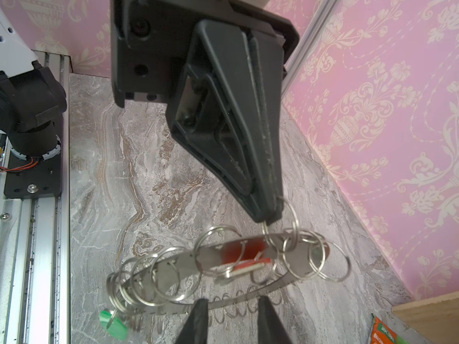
In order to align with the green-tagged key, should the arm translate left or right?

left

How far is the green-tagged key beyond where the jaws currently end, along the gripper axis?

0.118 meters

What vertical offset, in the gripper frame, lies between the green-tagged key and the gripper's approach axis?

down: 0.209 meters

